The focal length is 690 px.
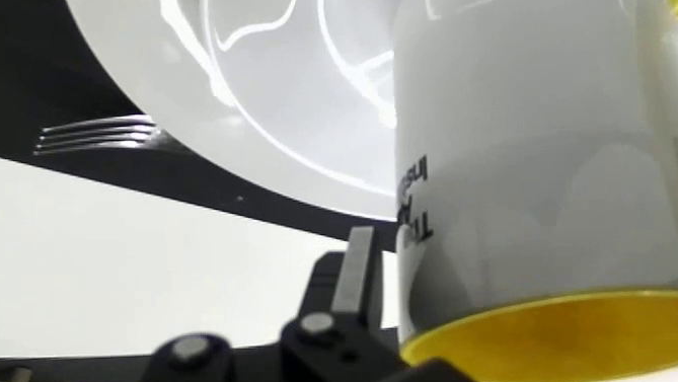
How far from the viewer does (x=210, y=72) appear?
20.7 centimetres

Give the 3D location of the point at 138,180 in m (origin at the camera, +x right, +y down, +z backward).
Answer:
(-0.087, -0.005, -0.322)

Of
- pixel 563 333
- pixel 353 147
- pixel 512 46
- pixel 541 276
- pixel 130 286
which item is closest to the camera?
pixel 541 276

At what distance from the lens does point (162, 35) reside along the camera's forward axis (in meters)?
0.20

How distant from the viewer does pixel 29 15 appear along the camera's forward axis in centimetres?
22.9

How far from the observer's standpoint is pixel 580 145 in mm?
141

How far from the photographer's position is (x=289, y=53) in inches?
7.95

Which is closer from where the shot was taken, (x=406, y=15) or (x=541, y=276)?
(x=541, y=276)

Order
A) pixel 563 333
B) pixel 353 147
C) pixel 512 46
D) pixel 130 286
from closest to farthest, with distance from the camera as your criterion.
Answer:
1. pixel 512 46
2. pixel 563 333
3. pixel 353 147
4. pixel 130 286

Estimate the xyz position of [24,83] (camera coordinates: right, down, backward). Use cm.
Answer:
(-10.9, -3.8, -26.1)

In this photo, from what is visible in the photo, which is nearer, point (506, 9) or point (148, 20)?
point (506, 9)

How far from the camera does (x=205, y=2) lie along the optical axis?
0.574 feet

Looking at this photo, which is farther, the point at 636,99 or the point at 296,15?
the point at 296,15

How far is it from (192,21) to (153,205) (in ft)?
0.56

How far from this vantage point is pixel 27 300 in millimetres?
462

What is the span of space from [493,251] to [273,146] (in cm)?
11.7

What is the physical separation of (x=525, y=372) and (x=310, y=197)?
119 mm

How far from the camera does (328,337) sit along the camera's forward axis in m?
0.11

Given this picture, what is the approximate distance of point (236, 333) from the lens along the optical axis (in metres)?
0.51

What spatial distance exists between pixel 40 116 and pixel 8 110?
0.01m

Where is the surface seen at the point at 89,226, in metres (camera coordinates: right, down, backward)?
(-0.121, 0.017, -0.365)

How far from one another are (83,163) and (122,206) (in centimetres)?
4.0

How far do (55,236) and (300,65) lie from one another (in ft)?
0.73
